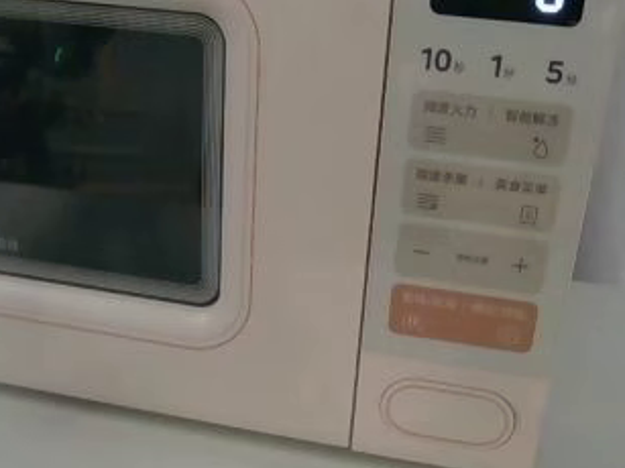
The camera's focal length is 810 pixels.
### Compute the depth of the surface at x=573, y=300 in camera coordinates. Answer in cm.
Around 55.4 cm.

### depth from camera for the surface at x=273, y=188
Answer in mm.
It's 327 mm away.

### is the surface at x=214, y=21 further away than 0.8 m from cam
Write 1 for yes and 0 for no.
0

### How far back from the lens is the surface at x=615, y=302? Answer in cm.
55.6 cm, roughly.

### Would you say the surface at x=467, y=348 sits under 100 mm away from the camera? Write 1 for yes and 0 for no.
0

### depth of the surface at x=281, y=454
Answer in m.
It's 0.376 m away.

